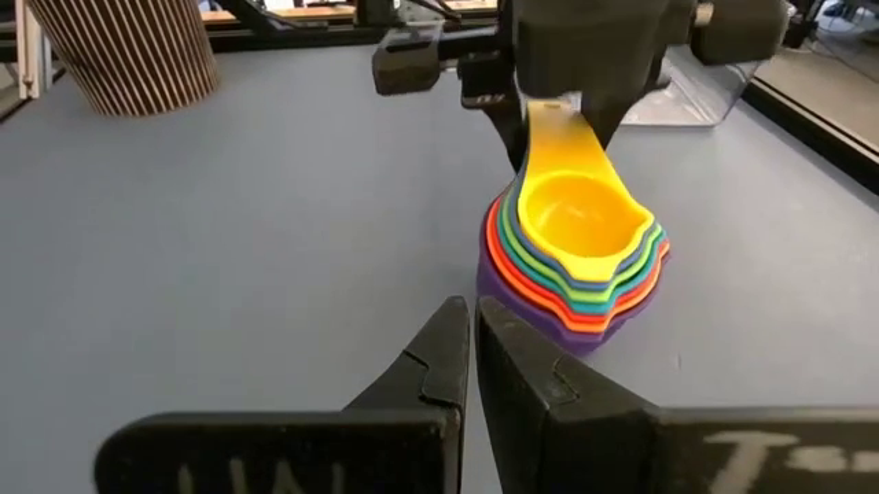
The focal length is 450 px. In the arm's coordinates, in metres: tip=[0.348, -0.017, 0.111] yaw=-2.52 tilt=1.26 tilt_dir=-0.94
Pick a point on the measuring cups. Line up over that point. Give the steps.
Measuring cups: pixel (577, 261)
Where the gripper would land: below the image
Error right in the image ≈ 0.044 m
Error up in the image ≈ 0.065 m
Image right, in the arm's axes = (cos(yaw), sin(yaw)) = (cos(-2.52), sin(-2.52)) = (-0.813, -0.582)
Image up, in the arm's axes = (-sin(yaw), cos(yaw)) = (0.582, -0.813)
Move = error right × image right + error up × image up = 0.044 × (-0.813, -0.582) + 0.065 × (0.582, -0.813) = (0.002, -0.078) m
New position = tip + move = (0.348, -0.017) + (0.002, -0.078) = (0.350, -0.095) m
Distance to move = √(0.002² + (-0.078)²) = 0.078 m
Lined up already (within 0.02 m)? 0.078 ≥ 0.02, so no
